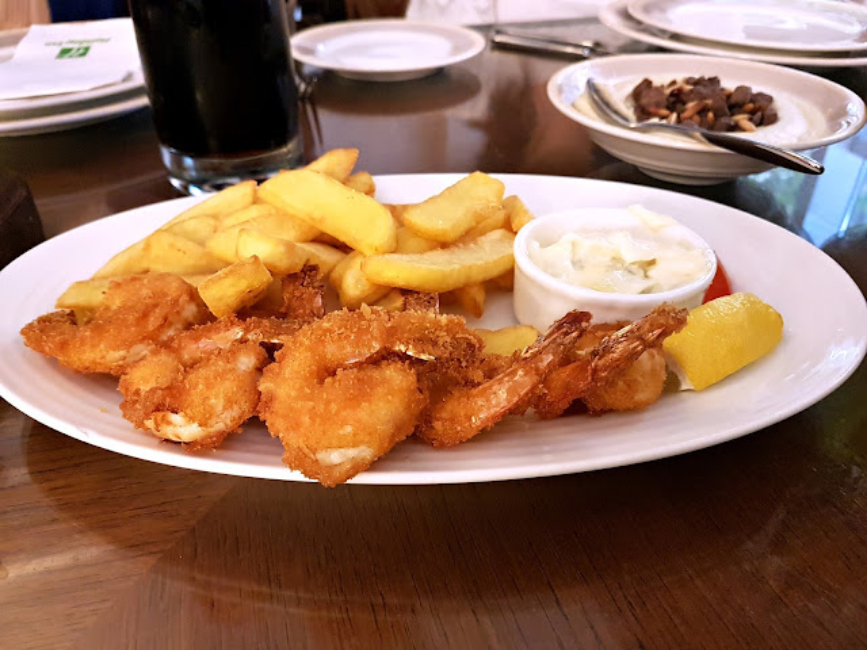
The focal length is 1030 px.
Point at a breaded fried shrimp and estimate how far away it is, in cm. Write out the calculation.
Pixel: (354, 387)
Endpoints: (283, 442), (457, 317)
Apparent span = sqrt((457 - 283)**2 + (442 - 317)**2) = 214 px
Physical span ~ 6.8 cm
Depth = focal length * physical span / apparent span = 1030 * 6.8 / 214 = 32.7 cm
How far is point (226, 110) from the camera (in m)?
0.48
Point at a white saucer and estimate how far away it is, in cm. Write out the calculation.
Pixel: (385, 48)
Endpoints: (293, 49), (484, 46)
Apparent span = sqrt((484 - 293)**2 + (49 - 46)**2) = 191 px
Physical span ~ 13.8 cm
Depth = focal length * physical span / apparent span = 1030 * 13.8 / 191 = 74.4 cm
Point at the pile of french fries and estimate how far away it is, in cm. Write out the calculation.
Pixel: (329, 239)
Endpoints: (61, 295), (529, 218)
Apparent span = sqrt((529 - 61)**2 + (295 - 218)**2) = 474 px
Physical span ~ 18.7 cm
Depth = focal length * physical span / apparent span = 1030 * 18.7 / 474 = 40.6 cm
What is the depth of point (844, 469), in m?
0.35
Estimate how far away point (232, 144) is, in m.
0.49
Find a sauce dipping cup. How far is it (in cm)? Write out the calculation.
Pixel: (571, 297)
Endpoints: (516, 275), (714, 270)
Apparent span = sqrt((714 - 516)**2 + (275 - 270)**2) = 198 px
Physical span ~ 7.6 cm
Depth = focal length * physical span / apparent span = 1030 * 7.6 / 198 = 39.5 cm
